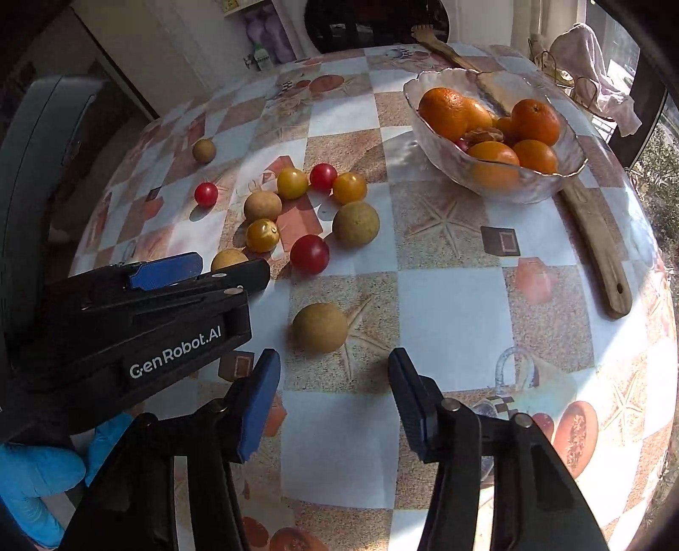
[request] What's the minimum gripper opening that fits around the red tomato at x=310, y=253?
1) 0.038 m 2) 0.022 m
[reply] 2)
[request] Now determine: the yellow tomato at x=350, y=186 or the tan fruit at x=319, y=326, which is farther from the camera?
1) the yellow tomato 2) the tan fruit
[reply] 1)
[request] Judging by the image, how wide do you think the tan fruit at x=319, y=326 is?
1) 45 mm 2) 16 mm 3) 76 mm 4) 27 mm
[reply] 4)
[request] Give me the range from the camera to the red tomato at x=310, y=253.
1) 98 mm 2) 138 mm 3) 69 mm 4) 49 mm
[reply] 2)
